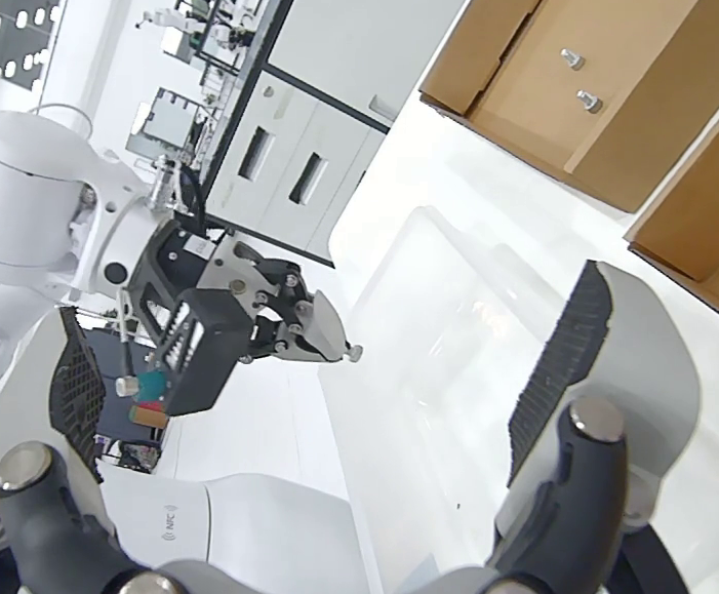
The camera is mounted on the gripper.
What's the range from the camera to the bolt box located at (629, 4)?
Estimated at 42.0 centimetres.
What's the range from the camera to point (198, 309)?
Estimated at 24.3 centimetres.
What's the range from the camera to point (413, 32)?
Estimated at 102.7 centimetres.
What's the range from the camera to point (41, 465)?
Estimated at 7.3 centimetres.
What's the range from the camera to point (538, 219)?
Estimated at 43.8 centimetres.
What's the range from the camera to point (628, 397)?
Estimated at 8.1 centimetres.
